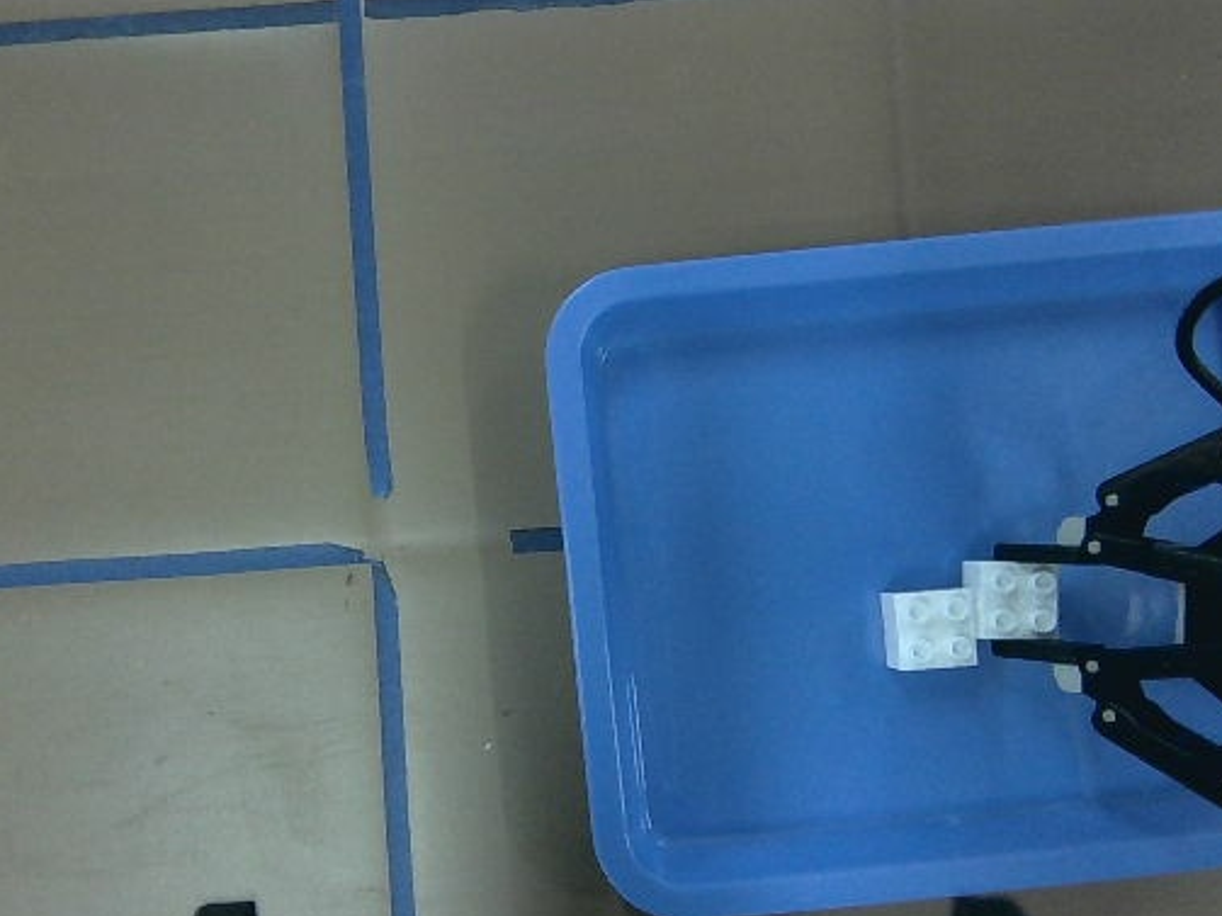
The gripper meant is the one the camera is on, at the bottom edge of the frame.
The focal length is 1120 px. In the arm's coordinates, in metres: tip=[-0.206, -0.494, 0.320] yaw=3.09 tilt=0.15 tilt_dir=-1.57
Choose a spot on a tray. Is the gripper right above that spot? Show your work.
Tray: pixel (581, 649)
Spot straight below the gripper: (560, 671)
Offset right in the image ≈ 0.007 m
Offset up in the image ≈ 0.011 m
Image right, in the arm's axes = (cos(yaw), sin(yaw)) = (cos(3.09), sin(3.09)) = (-0.999, 0.052)
Image up, in the arm's axes = (-sin(yaw), cos(yaw)) = (-0.052, -0.999)
Move = offset right × image right + offset up × image up = 0.007 × (-0.999, 0.052) + 0.011 × (-0.052, -0.999) = (-0.008, -0.011) m
New position = tip + move = (-0.206, -0.494) + (-0.008, -0.011) = (-0.214, -0.505) m
Distance to move = √((-0.008)² + (-0.011)²) = 0.014 m
Lined up (within 0.02 m)? 0.014 < 0.02, so yes
